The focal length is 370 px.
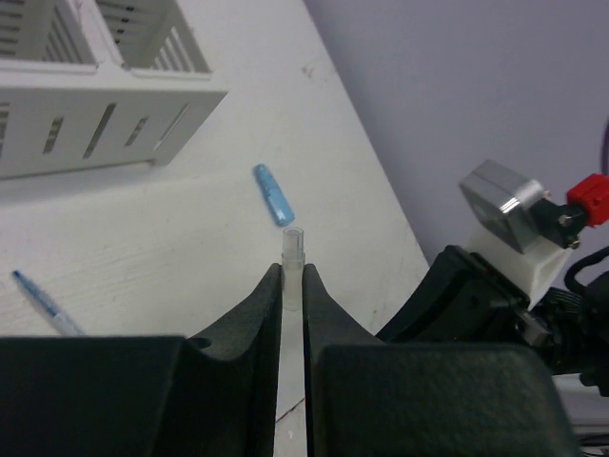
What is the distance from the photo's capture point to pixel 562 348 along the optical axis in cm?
22.8

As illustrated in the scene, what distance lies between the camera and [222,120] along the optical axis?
1.565 feet

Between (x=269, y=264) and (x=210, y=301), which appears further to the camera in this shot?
(x=269, y=264)

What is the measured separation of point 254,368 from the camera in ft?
0.259

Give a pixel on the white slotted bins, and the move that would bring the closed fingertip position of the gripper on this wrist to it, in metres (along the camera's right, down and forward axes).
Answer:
[95, 105], offset (-0.138, -0.110, 0.101)

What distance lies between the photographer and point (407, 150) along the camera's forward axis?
713 millimetres

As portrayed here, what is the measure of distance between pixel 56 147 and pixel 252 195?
0.224 meters

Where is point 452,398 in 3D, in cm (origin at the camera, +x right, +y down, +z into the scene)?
(1.2, 1.4, 3.1)

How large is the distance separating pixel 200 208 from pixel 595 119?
562mm

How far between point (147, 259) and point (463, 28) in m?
0.606

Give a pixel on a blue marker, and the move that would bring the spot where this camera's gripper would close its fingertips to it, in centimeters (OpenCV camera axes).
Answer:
[273,194], offset (-3.9, -7.1, 32.5)

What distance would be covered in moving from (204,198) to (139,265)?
0.108 meters

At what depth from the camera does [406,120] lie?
0.701 m

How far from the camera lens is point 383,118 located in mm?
731

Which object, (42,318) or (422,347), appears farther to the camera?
(42,318)

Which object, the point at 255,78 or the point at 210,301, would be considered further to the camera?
the point at 255,78

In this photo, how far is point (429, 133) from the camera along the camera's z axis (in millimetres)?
680

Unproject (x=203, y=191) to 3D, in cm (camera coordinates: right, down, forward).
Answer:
(-12.1, -4.4, 41.8)

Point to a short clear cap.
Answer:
[293,243]

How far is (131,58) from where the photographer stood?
34.3cm
